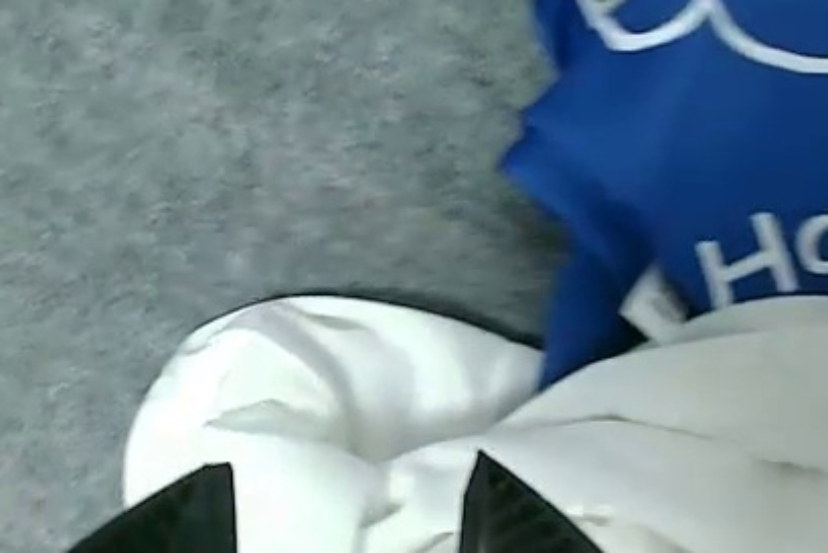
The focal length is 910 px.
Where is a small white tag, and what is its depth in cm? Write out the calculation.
Position in the image: (652, 310)
Opposite edges: (634, 287), (679, 325)
Size in the image = √((679 - 634)² + (325 - 287)²) = 59 px
Physical size ≈ 1.3 cm
Distance from the camera = focal length · physical size / size in the image = 910 · 1.3 / 59 = 20.1 cm
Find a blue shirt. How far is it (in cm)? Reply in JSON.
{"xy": [733, 128], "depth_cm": 19.0}
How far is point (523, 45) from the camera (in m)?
0.242
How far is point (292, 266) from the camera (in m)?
0.251
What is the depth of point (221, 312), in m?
0.254
